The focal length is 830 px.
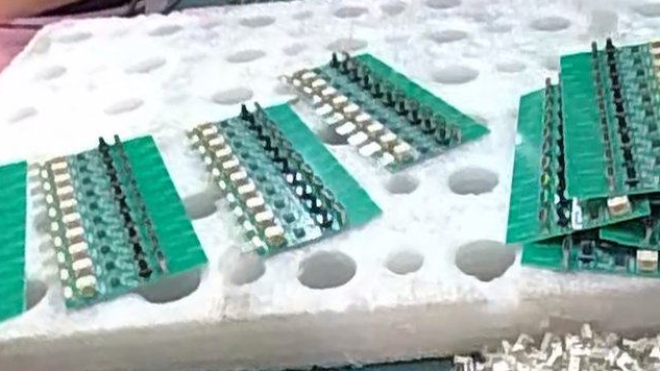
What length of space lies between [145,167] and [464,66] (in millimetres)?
208

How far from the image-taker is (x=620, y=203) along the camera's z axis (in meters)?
0.341

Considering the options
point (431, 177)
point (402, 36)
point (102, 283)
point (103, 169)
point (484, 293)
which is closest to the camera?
point (484, 293)

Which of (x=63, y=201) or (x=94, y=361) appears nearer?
(x=94, y=361)

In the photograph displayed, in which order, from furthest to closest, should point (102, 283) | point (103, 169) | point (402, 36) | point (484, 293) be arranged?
point (402, 36) > point (103, 169) > point (102, 283) > point (484, 293)

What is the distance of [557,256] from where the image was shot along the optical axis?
0.344 m

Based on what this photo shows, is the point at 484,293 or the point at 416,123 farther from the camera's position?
the point at 416,123

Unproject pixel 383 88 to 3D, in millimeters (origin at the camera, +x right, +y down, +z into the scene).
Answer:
(32, -58, 489)

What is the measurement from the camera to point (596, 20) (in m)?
0.549

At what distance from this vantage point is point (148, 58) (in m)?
0.606

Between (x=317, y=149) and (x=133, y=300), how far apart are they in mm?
135

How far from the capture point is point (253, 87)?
20.81 inches

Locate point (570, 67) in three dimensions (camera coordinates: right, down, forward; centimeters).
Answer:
(13.5, -6.6, 45.3)

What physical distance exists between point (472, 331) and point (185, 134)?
0.719 ft

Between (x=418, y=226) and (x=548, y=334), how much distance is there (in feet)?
0.255

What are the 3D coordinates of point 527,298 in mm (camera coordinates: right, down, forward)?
(82, 47, 336)

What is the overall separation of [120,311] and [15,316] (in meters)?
0.047

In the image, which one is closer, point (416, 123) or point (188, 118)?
point (416, 123)

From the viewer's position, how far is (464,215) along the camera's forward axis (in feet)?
1.269

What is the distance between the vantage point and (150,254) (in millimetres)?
382

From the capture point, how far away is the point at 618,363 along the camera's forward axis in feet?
1.065

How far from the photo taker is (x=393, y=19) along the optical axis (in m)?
0.601
